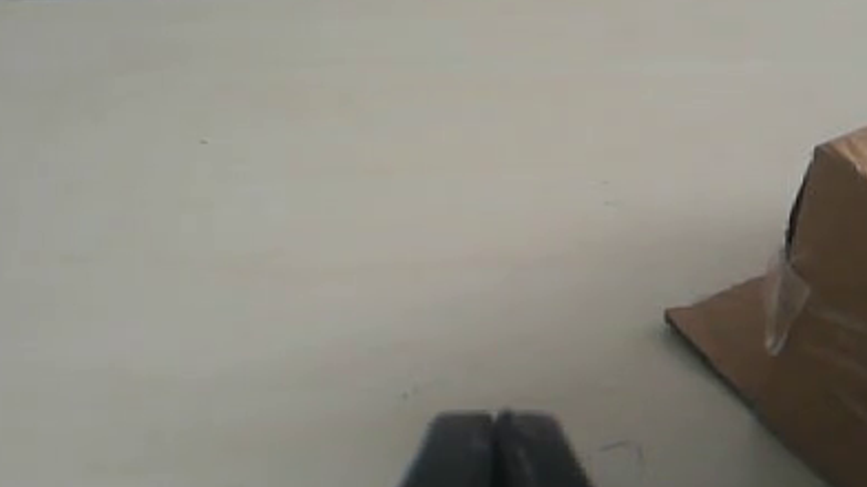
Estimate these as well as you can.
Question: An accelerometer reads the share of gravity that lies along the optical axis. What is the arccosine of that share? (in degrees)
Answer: 54°.

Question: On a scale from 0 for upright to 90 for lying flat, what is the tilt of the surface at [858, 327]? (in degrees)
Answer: 4°.

